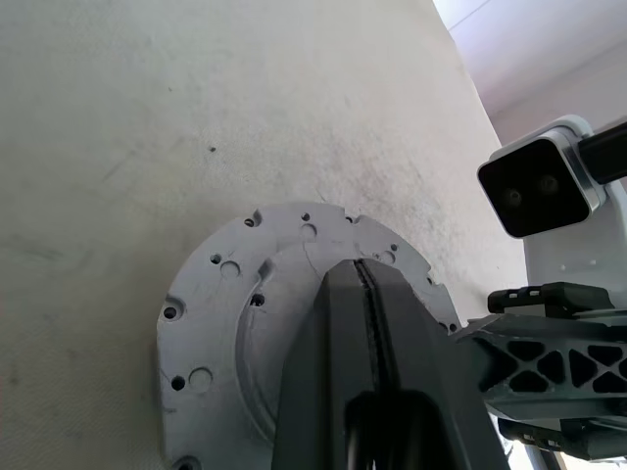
Camera-to-point 125,258 range? In inches, please.

4.3

Guess how far point 482,274 is from the lens. In inches, please.

12.0

Estimate how far from the lens point 78,200 is. In inches, please.

4.1

Give an estimate of the distance between point 78,200 and point 202,278. In inches, please.

1.7

I'd like the distance from the camera to point 202,278. In inches, please.

3.7

